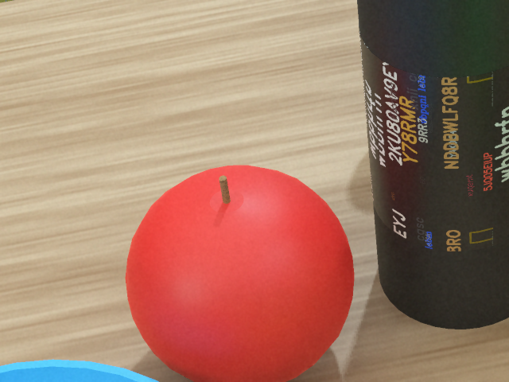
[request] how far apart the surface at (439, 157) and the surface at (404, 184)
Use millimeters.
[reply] 20 mm.
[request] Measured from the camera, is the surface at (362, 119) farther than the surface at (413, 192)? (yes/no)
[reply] Yes.
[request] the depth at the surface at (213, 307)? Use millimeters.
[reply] 453 mm.
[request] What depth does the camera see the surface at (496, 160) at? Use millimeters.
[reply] 457 mm.
